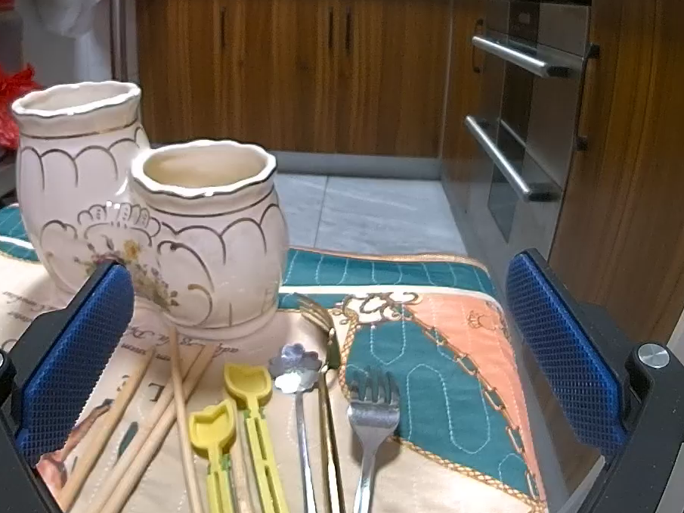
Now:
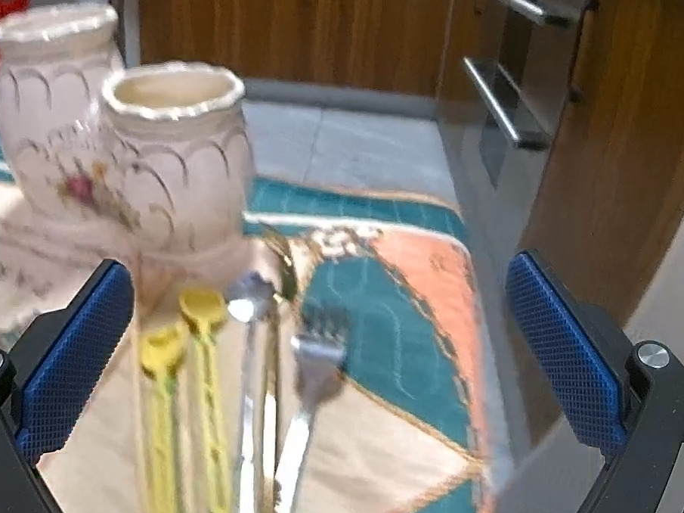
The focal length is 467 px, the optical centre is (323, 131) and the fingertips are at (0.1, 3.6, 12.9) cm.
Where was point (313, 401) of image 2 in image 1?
[371, 466]
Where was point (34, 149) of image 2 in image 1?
[60, 227]
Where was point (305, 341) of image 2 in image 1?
[358, 409]
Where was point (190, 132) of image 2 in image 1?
[226, 207]
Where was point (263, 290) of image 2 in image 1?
[308, 362]
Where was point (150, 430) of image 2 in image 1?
[209, 508]
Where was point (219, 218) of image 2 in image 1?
[257, 292]
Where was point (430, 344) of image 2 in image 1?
[478, 400]
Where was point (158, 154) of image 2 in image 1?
[194, 231]
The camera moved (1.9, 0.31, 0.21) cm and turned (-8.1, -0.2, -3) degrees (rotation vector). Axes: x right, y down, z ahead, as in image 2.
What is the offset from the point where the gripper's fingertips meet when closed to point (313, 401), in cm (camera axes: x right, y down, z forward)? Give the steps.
Match in image 1: (371, 466)
Lens distortion: too large to triangulate
Depth by eye ≈ 17.8 cm
Right of the camera ≈ -0.4 cm
Down from the camera ≈ 11.7 cm
From the fingertips = (right, down, depth) - fingertips = (-0.4, 11.7, 17.8) - (0.1, 3.6, 12.9) = (-0.5, 8.1, 4.9) cm
Between the fingers? no
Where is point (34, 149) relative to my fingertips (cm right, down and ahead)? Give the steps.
Match in image 1: (60, 227)
Lens distortion: too large to triangulate
Depth by eye ≈ 22.9 cm
Right of the camera ≈ -16.5 cm
Down from the camera ≈ 1.0 cm
From the fingertips = (right, down, depth) - fingertips = (-16.5, 1.0, 22.9) - (0.1, 3.6, 12.9) = (-16.6, -2.6, 10.0) cm
Between the fingers? no
